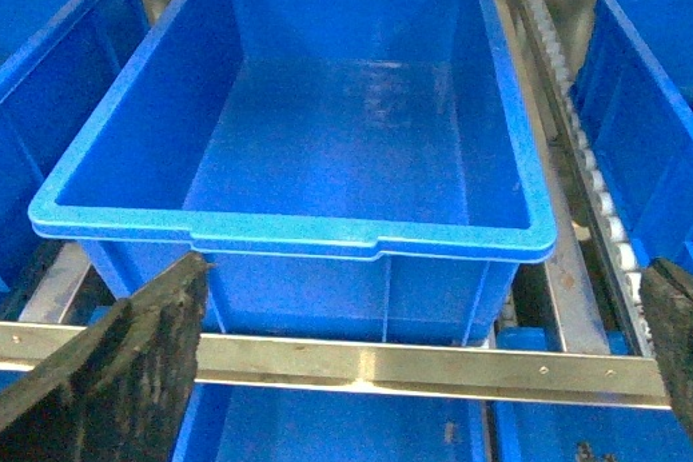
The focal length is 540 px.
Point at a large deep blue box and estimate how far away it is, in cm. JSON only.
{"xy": [293, 92], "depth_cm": 74.0}
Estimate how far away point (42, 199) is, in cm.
36.4
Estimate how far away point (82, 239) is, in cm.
36.2
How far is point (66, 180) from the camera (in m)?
0.38
